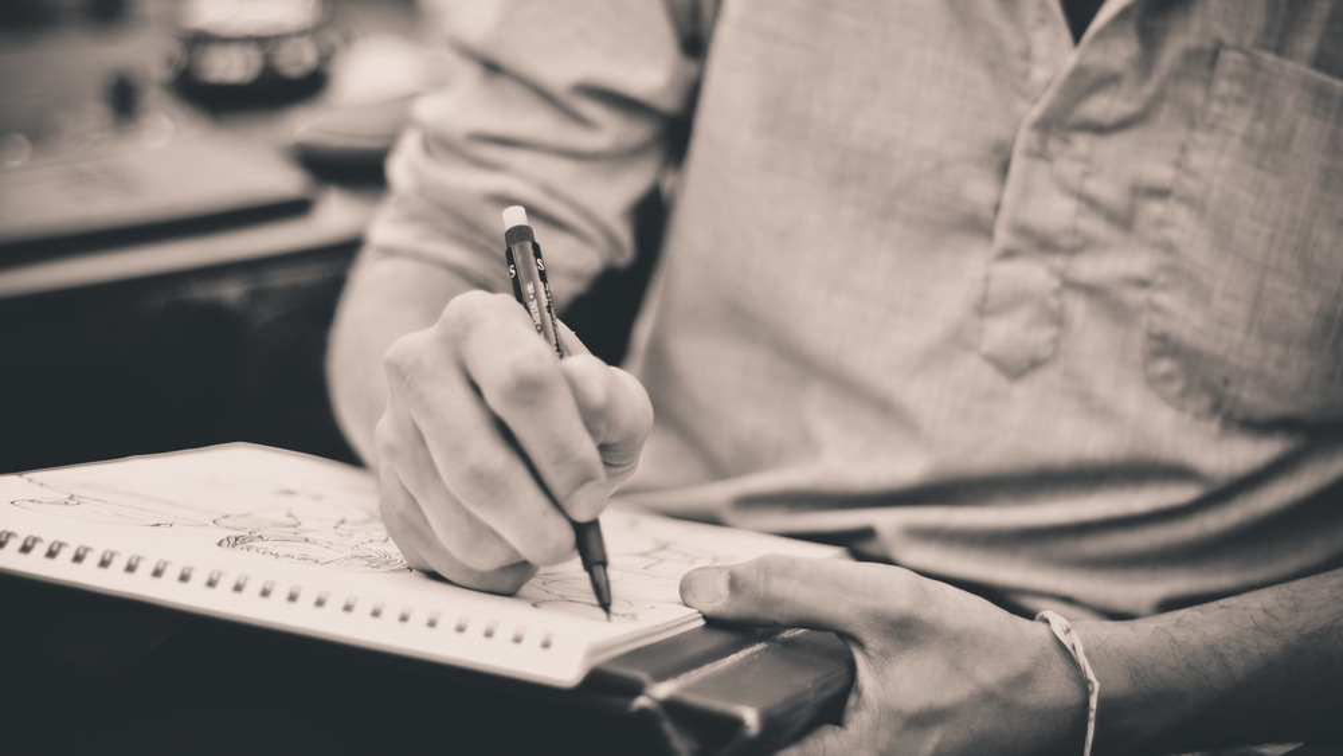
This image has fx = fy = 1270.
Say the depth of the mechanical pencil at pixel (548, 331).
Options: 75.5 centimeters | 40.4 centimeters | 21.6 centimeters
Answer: 40.4 centimeters
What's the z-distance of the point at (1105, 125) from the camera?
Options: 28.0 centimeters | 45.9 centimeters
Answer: 45.9 centimeters
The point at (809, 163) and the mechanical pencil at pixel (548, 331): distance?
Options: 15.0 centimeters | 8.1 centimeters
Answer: 15.0 centimeters
